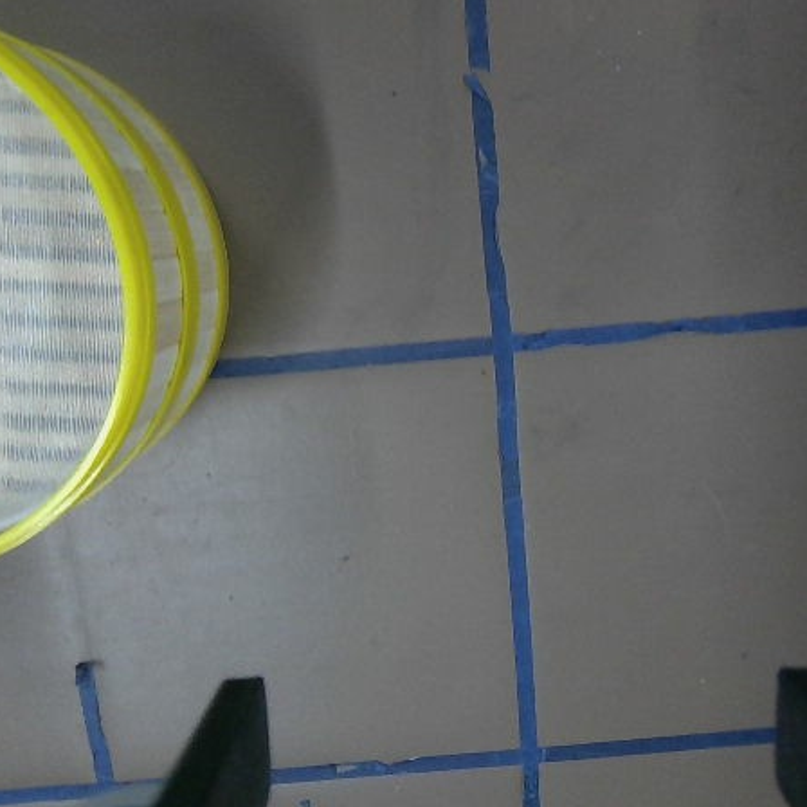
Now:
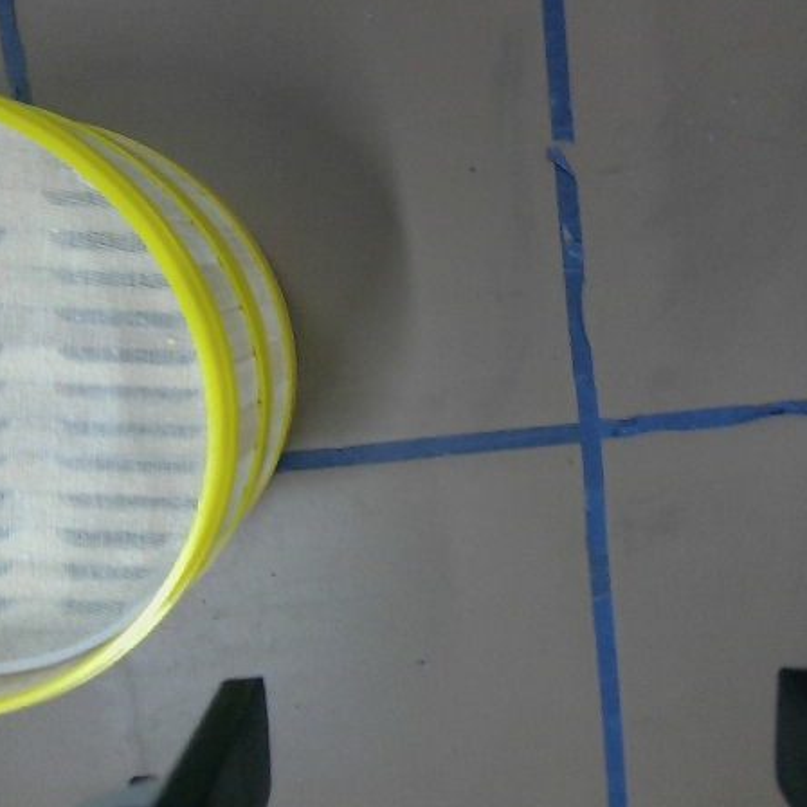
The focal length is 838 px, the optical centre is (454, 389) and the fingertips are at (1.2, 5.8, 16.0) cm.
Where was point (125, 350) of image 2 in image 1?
[56, 248]
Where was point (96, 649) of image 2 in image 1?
[27, 517]
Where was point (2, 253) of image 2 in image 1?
out of view
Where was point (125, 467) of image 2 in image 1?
[57, 357]
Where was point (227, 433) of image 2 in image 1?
[143, 323]
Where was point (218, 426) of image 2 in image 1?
[135, 316]
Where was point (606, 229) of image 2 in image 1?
[519, 153]
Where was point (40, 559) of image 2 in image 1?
out of view
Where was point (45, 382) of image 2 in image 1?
out of view
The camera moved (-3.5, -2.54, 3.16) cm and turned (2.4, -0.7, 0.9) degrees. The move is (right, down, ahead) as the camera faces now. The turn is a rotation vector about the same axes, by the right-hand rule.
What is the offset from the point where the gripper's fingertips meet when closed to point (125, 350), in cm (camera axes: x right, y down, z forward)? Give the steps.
In image 1: (56, 248)
Lens distortion: small
Corrected for the turn = (56, 248) rotated by (-2.4, 0.7, -0.9) degrees = (69, 291)
Parallax in y = 291 − 350 = -59 px
Pixels from centre = 291 − 389 = -98 px
Depth = (focal length × move down − pixels from centre × move ahead) ÷ parallax = (838 × (-2.54) − (-98) × 3.16) ÷ (-59) = (-2128.52 − (-309.68)) ÷ (-59) = -1818.84 ÷ (-59) = 30.8 cm
Right of the camera = (x − centre x) × depth ÷ focal length = (125 − 454) × 30.8 ÷ 838 = -12.1 cm
Down from the camera = (y − centre y) × depth ÷ focal length = (350 − 389) × 30.8 ÷ 838 = -1.4 cm
Offset = (right, down, depth) − fingertips = (-12.1, -1.4, 30.8) − (1.2, 5.8, 16.0) = (-13.3, -7.2, 14.8) cm
Between the fingers? no
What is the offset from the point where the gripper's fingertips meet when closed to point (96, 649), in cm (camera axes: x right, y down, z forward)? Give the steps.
In image 1: (27, 517)
Lens distortion: small
Corrected for the turn = (27, 517) rotated by (-2.4, 0.7, -0.9) degrees = (39, 559)
Parallax in y = 559 − 649 = -90 px
Pixels from centre = 559 − 389 = 170 px
Depth = (focal length × move down − pixels from centre × move ahead) ÷ parallax = (838 × (-2.54) − 170 × 3.16) ÷ (-90) = (-2128.52 − 537.2) ÷ (-90) = -2665.72 ÷ (-90) = 29.6 cm
Right of the camera = (x − centre x) × depth ÷ focal length = (96 − 454) × 29.6 ÷ 838 = -12.6 cm
Down from the camera = (y − centre y) × depth ÷ focal length = (649 − 389) × 29.6 ÷ 838 = 9.2 cm
Offset = (right, down, depth) − fingertips = (-12.6, 9.2, 29.6) − (1.2, 5.8, 16.0) = (-13.8, 3.4, 13.6) cm
Between the fingers? no
